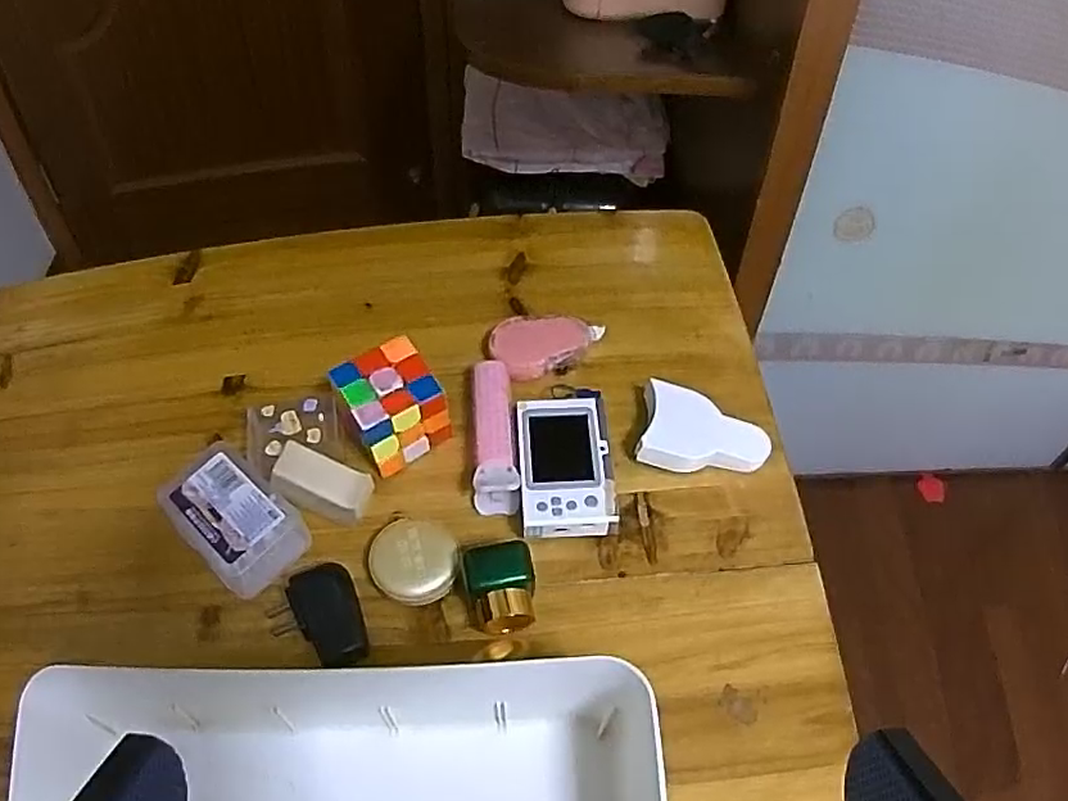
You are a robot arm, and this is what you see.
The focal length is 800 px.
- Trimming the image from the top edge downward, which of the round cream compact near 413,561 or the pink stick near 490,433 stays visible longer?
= the round cream compact
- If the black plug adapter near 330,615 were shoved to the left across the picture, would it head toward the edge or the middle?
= the edge
